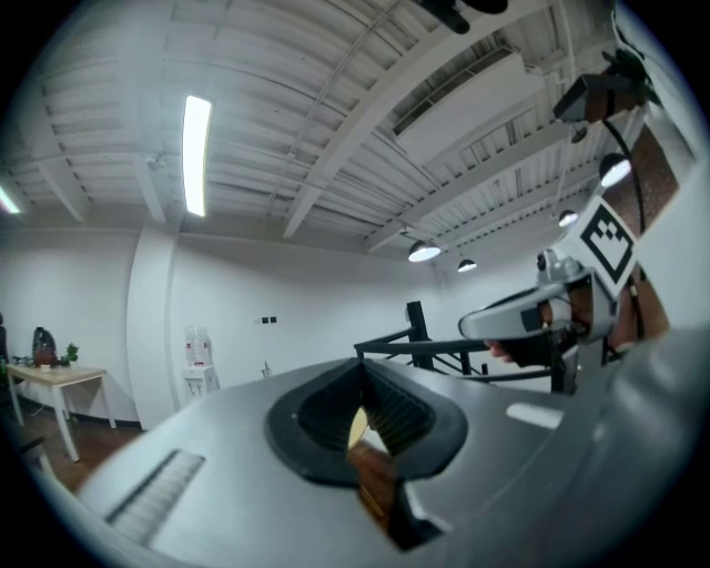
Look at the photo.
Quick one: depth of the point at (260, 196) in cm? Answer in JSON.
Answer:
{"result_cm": 185}
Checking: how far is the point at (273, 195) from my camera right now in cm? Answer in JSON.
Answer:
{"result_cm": 192}
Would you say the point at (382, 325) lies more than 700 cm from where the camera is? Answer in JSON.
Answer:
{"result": false}
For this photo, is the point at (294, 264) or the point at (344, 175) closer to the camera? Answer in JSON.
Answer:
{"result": "point at (344, 175)"}
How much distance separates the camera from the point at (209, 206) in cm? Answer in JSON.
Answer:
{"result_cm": 175}
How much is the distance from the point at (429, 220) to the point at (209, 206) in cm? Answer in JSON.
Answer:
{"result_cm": 395}
